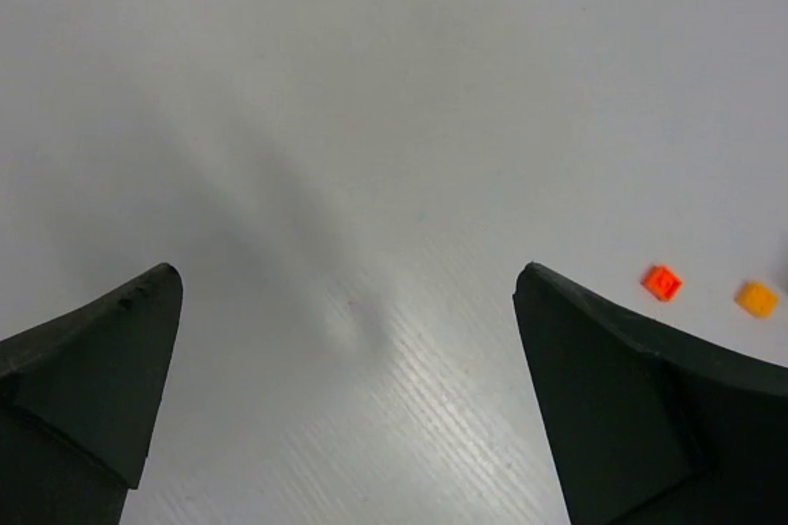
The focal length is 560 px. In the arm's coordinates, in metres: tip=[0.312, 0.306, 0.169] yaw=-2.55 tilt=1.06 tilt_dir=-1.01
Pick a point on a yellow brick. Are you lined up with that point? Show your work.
Yellow brick: pixel (756, 299)
Where the gripper would land if lowered vertically: (330, 297)
Offset right in the image: about 0.262 m
Offset up in the image: about -0.003 m
Image right, in the arm's axes = (cos(yaw), sin(yaw)) = (cos(-2.55), sin(-2.55)) = (-0.830, -0.558)
Image up, in the arm's axes = (-sin(yaw), cos(yaw)) = (0.558, -0.830)
Move = offset right * image right + offset up * image up = 0.262 * (-0.830, -0.558) + (-0.003) * (0.558, -0.830) = (-0.219, -0.144) m
New position = tip + move = (0.312, 0.306) + (-0.219, -0.144) = (0.093, 0.162) m
Length of the move = sqrt((-0.219)^2 + (-0.144)^2) = 0.262 m
Lined up (within 0.02 m)? 0.262 >= 0.02, so no
